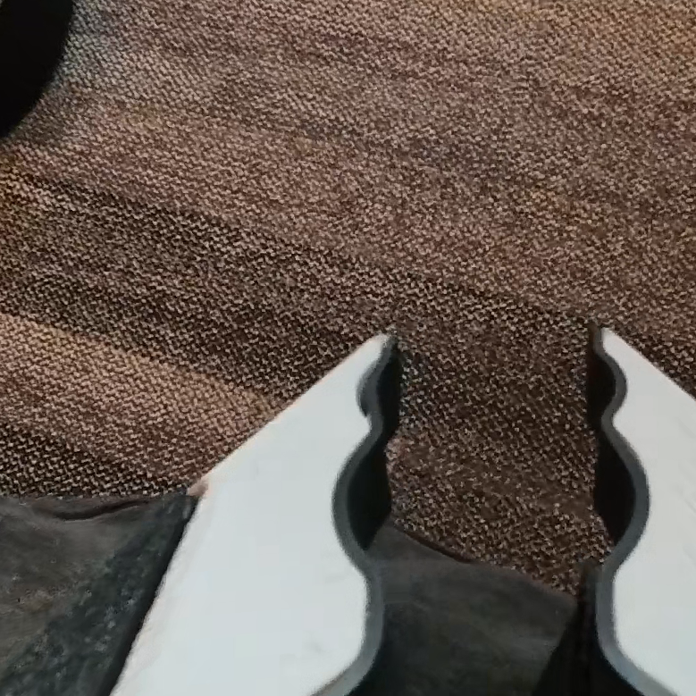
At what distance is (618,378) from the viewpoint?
11.0 cm

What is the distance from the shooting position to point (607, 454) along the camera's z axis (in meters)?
0.096

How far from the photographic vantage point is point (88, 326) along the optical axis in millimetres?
778

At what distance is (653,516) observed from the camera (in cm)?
8.1

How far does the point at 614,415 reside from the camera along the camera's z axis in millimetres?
100

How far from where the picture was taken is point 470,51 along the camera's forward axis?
0.707 metres

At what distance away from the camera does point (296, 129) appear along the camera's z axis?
752mm
